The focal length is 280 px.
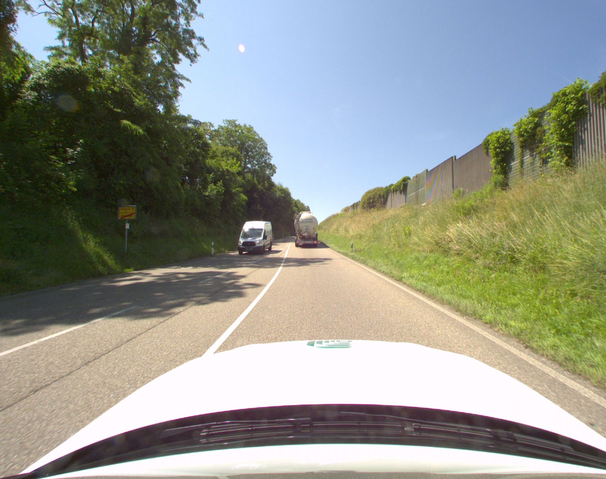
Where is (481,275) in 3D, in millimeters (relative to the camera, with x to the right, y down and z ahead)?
(4998, 997, 7435)

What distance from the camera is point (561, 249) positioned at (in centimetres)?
575

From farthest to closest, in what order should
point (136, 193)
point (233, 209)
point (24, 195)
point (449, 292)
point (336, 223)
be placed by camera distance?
1. point (336, 223)
2. point (233, 209)
3. point (136, 193)
4. point (24, 195)
5. point (449, 292)

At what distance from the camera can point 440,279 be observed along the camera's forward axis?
315 inches

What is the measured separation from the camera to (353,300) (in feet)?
21.1

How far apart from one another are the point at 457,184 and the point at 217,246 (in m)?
20.8

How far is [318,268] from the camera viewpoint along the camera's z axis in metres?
12.9

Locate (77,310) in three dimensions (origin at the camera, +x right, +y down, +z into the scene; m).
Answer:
(-5.17, 1.60, 7.00)

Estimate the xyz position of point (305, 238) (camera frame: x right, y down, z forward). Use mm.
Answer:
(431, -142, 29884)

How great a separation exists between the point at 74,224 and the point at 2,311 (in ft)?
25.6

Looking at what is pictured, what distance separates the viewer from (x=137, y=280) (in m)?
11.4

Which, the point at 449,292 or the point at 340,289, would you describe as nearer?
the point at 449,292

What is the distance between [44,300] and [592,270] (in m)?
12.9

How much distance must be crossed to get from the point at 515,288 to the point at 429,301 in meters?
2.01

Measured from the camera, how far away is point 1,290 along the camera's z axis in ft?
29.4

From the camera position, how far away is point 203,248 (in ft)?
75.6

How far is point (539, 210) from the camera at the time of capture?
7.83m

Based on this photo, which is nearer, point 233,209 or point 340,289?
point 340,289

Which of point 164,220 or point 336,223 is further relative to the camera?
point 336,223

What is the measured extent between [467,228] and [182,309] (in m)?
9.05

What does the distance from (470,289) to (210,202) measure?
83.9 ft

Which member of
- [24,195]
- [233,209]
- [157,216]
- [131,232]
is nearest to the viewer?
[24,195]

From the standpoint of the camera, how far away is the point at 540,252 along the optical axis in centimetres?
626
